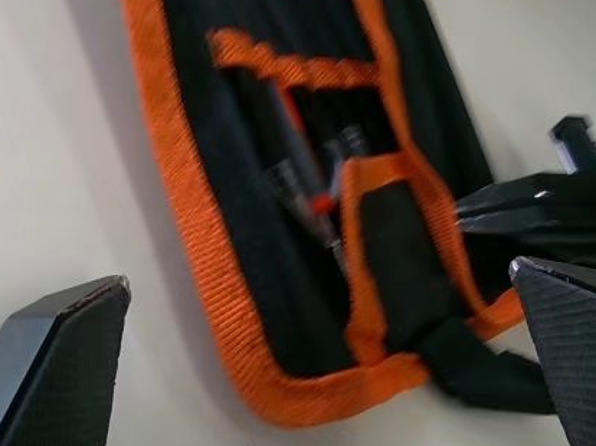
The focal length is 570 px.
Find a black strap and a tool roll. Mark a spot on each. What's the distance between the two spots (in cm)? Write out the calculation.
Black strap: at (477, 376), depth ≈ 15.1 cm
Tool roll: at (317, 146), depth ≈ 16.2 cm
Offset in the image plane ≈ 7.5 cm
Depth offset = 16.2 − 15.1 = 1.1 cm
Distance = √(offset in the image plane² + depth offset²) = √(7.5² + 1.1²) = 7.6 cm
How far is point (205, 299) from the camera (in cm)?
11.7
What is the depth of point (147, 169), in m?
0.125
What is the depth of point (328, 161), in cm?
16.0
